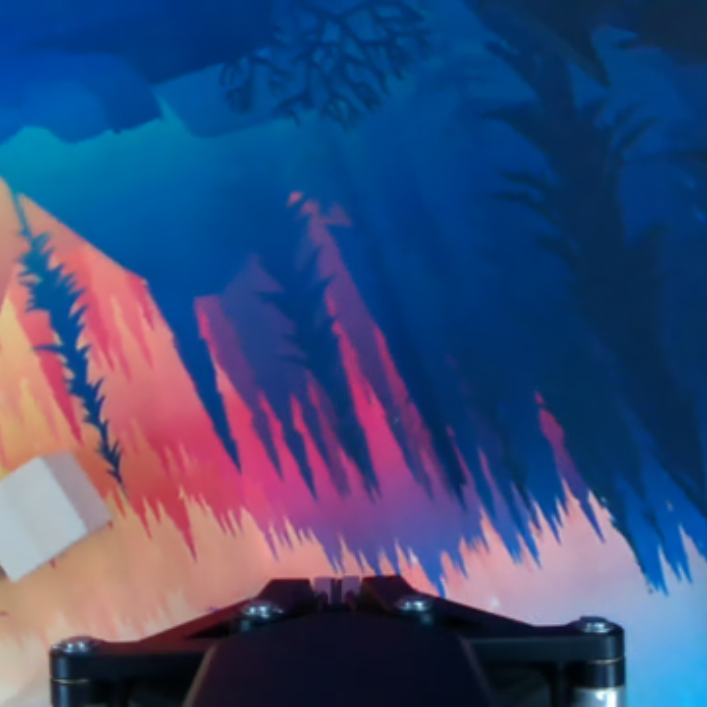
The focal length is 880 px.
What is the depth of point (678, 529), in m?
0.31
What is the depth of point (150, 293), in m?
0.32
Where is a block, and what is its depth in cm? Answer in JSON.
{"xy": [42, 509], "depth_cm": 29.3}
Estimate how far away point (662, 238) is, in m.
0.32
